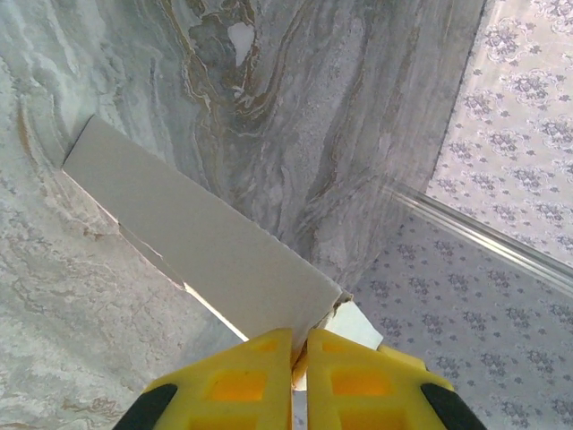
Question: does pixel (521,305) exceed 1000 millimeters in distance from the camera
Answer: no

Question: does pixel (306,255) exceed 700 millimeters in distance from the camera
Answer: no

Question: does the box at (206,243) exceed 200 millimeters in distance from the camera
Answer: no

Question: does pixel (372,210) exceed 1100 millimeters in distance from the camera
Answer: no

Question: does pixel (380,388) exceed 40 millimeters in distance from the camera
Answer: yes

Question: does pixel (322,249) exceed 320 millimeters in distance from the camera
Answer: yes

